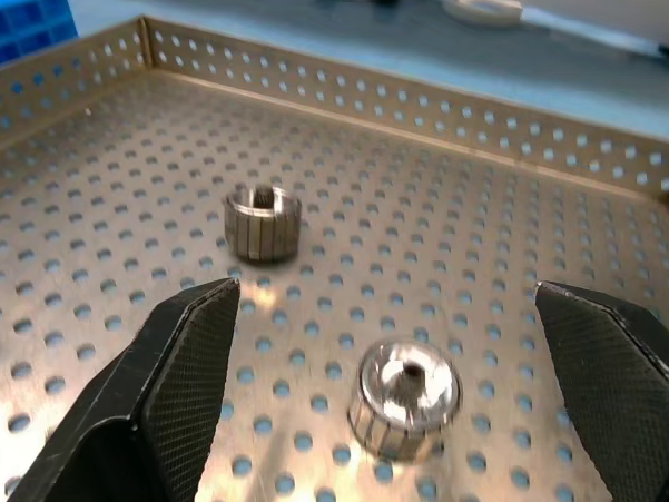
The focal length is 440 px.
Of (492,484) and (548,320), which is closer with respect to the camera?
(548,320)

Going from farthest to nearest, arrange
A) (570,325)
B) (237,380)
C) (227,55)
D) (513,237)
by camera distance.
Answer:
(227,55) → (513,237) → (237,380) → (570,325)

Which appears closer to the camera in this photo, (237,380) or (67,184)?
(237,380)

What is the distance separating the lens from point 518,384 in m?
0.180

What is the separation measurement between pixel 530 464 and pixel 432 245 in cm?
11.3

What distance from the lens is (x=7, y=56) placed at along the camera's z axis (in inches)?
10.59

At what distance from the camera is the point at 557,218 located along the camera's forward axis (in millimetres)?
262

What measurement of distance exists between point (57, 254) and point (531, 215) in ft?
0.839

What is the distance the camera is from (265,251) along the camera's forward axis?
201 mm

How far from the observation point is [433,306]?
0.205 meters

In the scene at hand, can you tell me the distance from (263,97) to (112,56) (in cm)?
10.9

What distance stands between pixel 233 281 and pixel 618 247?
9.36 inches

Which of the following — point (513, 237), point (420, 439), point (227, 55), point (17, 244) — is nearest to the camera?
point (420, 439)

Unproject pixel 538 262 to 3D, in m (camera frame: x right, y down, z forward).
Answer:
(0.109, 0.006, 0.234)

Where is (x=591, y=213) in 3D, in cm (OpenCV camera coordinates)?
(15.9, -2.4, 27.1)

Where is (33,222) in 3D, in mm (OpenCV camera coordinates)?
(-150, -14, 216)

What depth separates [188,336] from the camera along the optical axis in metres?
0.073

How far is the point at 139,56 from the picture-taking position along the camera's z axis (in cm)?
34.0

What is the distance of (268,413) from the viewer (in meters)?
0.161

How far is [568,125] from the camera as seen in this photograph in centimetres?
28.5

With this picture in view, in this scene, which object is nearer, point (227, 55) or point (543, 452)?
point (543, 452)

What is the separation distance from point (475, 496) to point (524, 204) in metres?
0.180

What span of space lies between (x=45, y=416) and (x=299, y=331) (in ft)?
0.316
